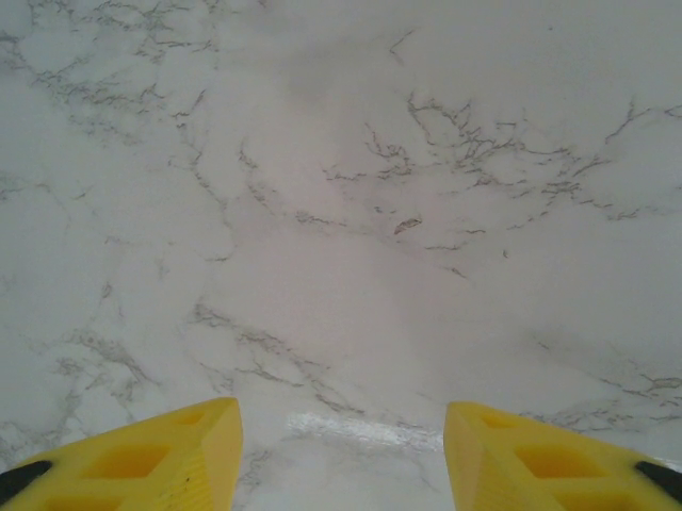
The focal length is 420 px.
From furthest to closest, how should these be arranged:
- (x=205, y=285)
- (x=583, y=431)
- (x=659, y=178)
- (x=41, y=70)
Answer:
1. (x=41, y=70)
2. (x=205, y=285)
3. (x=583, y=431)
4. (x=659, y=178)

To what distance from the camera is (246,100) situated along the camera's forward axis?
239mm

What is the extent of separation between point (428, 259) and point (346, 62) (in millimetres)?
109

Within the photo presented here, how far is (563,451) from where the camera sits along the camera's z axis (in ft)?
0.23

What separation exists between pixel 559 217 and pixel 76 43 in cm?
32.5

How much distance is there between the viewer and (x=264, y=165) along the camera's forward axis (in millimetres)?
239

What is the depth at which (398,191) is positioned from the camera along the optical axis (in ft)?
0.69

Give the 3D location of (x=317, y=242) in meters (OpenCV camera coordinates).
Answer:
(-0.013, -0.009, 0.231)

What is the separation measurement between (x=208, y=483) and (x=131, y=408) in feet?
0.90

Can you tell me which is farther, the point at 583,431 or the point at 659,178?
the point at 583,431

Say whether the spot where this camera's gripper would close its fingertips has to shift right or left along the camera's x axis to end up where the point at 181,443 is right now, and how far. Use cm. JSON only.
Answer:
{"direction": "left", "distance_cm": 2.7}

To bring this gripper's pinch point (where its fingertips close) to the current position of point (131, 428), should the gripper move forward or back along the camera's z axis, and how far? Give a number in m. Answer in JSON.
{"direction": "back", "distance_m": 0.018}

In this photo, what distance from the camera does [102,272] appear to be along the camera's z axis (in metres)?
0.30

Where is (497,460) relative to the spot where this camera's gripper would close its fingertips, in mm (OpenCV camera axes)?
(23, -5, -29)

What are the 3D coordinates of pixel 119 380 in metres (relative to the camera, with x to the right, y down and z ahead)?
(-0.162, 0.089, 0.305)

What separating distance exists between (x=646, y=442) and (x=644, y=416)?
12mm

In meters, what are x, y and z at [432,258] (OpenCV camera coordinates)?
(0.045, 0.000, 0.208)

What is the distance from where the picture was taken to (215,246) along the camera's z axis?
258 mm

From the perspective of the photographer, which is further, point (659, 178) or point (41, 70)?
point (41, 70)

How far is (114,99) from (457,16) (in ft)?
0.73

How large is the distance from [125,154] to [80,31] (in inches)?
3.62

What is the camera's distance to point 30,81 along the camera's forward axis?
309 mm

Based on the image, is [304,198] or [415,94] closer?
[415,94]

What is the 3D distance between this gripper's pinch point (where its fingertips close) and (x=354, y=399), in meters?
0.15

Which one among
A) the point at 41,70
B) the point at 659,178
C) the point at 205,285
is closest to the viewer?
the point at 659,178

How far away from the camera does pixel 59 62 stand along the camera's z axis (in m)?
0.29

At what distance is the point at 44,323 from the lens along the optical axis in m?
0.33
